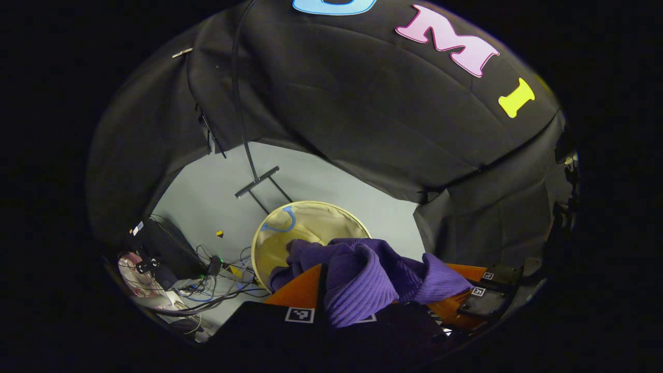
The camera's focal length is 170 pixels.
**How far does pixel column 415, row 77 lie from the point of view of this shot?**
It's roughly 394mm from the lens.

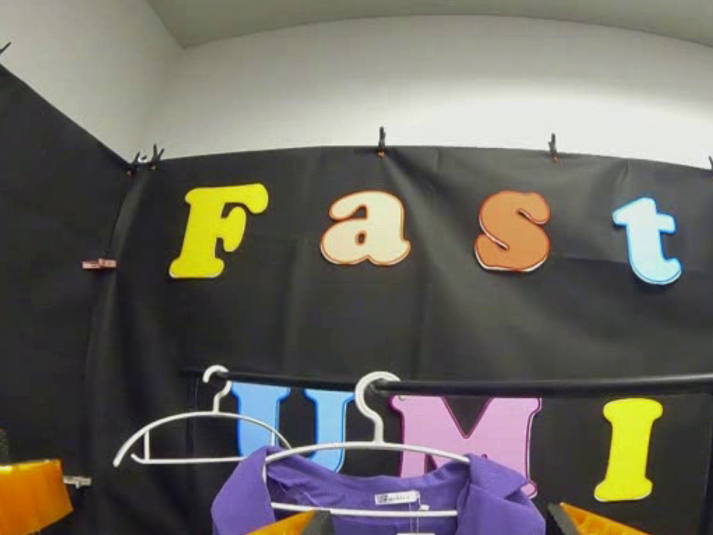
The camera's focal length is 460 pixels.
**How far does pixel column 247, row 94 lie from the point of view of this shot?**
It's roughly 2041mm from the lens.

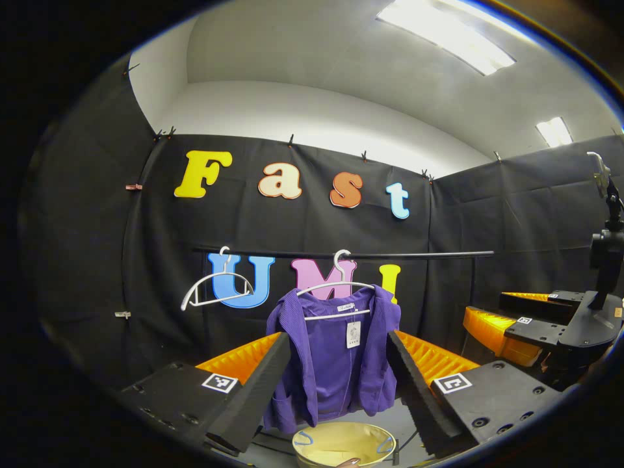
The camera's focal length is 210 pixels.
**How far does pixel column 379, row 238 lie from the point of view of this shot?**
It's roughly 1162mm from the lens.

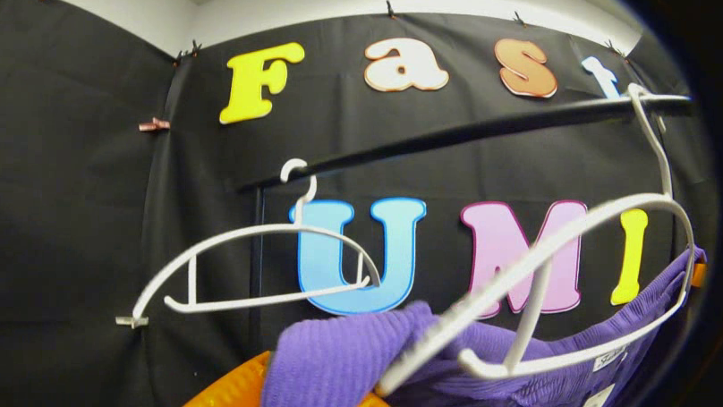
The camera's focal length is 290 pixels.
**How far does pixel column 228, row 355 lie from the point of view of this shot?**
It's roughly 635mm from the lens.

